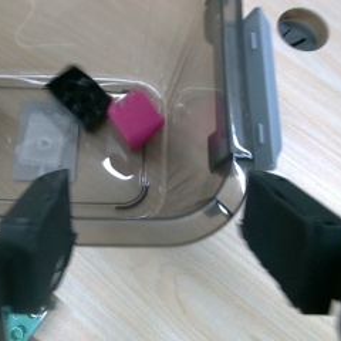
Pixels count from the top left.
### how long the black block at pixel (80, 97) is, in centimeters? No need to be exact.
close to 5 centimeters

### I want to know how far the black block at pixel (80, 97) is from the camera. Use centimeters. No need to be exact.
Its depth is about 24 centimeters.

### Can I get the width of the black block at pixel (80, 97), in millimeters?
Maybe 31 millimeters.

